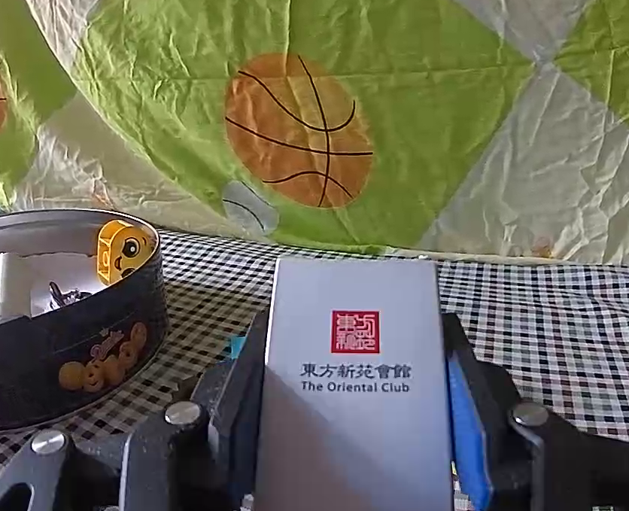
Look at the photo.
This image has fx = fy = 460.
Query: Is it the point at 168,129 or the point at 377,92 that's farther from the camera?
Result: Between the point at 168,129 and the point at 377,92, the greater distance from the camera belongs to the point at 168,129.
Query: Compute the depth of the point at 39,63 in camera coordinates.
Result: In this image, the depth of the point at 39,63 is roughly 20.2 in.
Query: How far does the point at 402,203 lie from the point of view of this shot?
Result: Seen from the camera, the point at 402,203 lies at a depth of 18.1 in.
